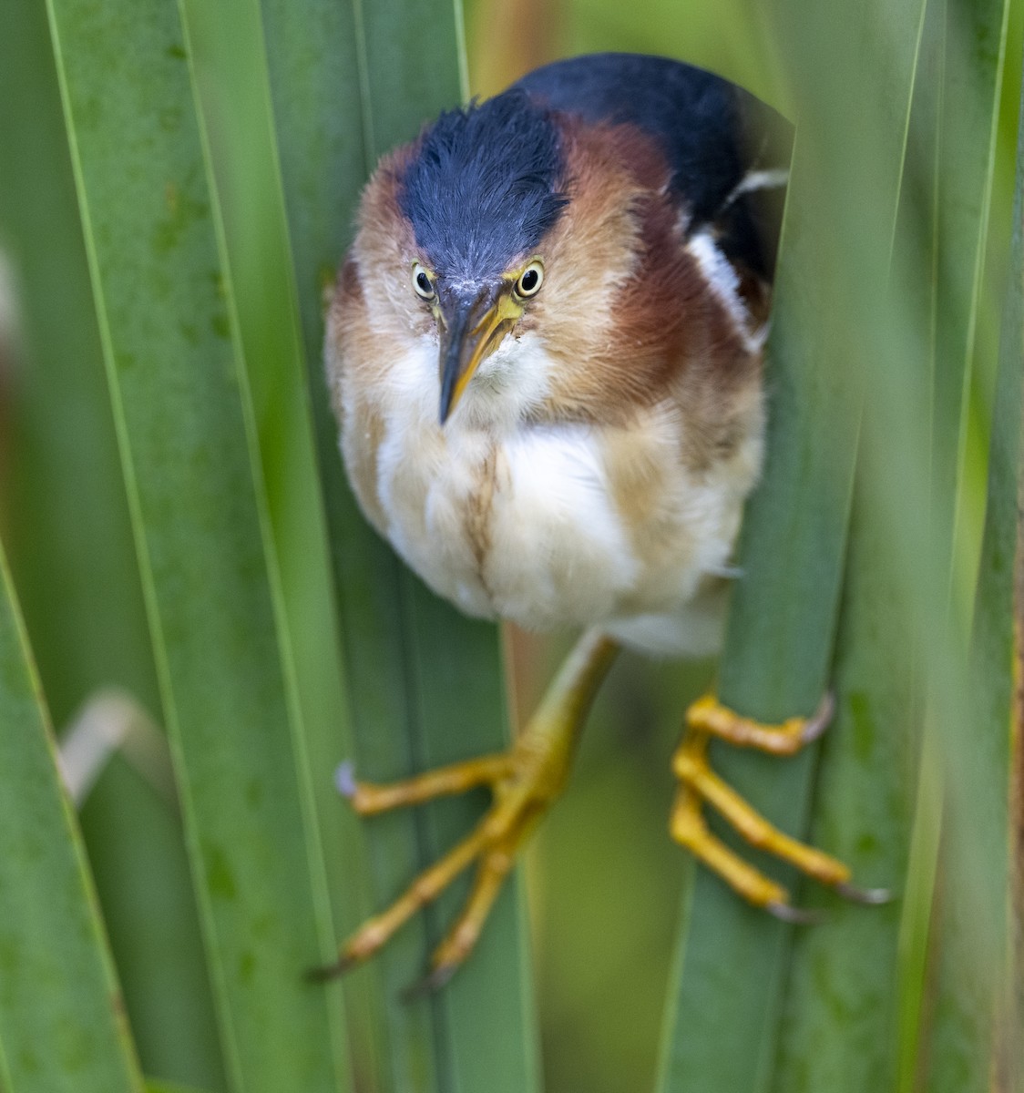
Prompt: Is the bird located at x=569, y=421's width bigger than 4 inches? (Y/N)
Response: N

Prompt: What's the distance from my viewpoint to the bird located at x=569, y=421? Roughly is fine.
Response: Depth: 0.38 metres.

